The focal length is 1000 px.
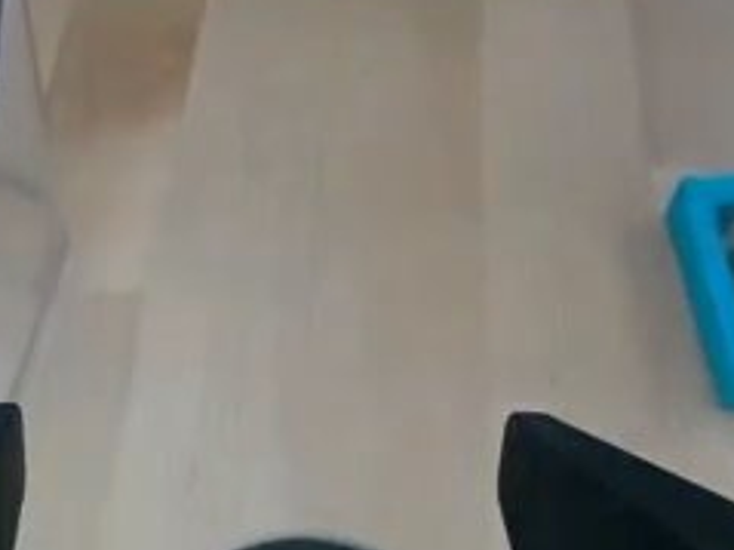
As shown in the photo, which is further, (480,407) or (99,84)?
(99,84)

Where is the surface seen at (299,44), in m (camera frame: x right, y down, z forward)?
(-0.024, -0.077, 0.334)

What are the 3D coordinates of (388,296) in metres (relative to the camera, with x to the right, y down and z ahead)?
(0.004, 0.006, 0.282)

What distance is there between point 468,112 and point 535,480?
0.23 meters

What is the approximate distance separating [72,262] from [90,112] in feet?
0.19

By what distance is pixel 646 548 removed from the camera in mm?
84

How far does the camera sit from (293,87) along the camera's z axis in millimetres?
324

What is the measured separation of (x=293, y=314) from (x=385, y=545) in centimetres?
6.8

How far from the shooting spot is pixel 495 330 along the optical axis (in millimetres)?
278

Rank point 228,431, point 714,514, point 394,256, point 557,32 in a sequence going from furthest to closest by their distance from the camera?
point 557,32, point 394,256, point 228,431, point 714,514

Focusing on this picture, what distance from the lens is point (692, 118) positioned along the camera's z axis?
322 mm

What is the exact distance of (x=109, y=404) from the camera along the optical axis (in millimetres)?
259

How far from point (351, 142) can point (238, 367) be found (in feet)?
0.28

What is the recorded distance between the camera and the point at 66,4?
0.34 meters

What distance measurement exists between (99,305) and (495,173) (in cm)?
12.3

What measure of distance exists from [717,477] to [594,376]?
0.119 ft

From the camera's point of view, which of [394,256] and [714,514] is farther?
[394,256]

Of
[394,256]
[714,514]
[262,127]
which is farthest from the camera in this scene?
[262,127]

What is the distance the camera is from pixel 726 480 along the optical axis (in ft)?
0.85

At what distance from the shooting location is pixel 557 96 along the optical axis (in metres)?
0.33

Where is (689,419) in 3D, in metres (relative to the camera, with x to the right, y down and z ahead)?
(0.078, 0.036, 0.267)

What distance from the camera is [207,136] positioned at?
0.31m

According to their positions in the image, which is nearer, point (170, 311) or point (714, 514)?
point (714, 514)
